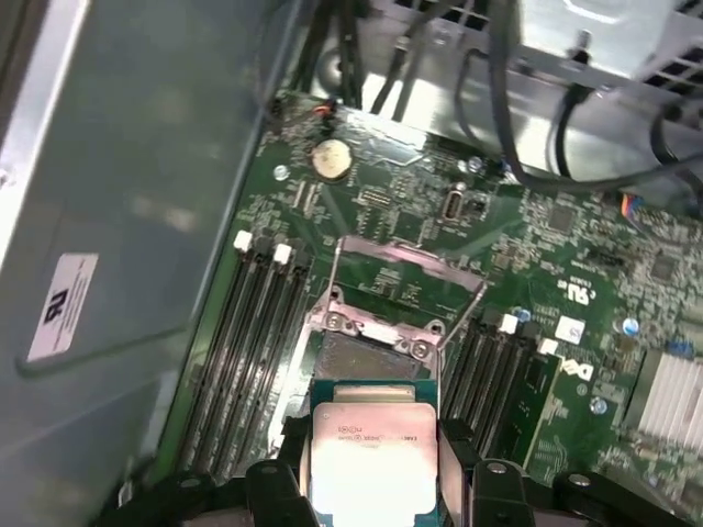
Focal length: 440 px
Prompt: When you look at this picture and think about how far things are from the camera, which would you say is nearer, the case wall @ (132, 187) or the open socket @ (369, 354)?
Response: case wall

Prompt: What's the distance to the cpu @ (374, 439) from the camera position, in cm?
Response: 14.5

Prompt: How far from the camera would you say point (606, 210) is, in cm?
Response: 22.6

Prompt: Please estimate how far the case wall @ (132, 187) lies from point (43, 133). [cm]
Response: 5.3

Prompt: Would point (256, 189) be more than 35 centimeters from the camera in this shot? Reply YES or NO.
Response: NO.

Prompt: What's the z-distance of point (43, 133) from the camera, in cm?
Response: 8.3

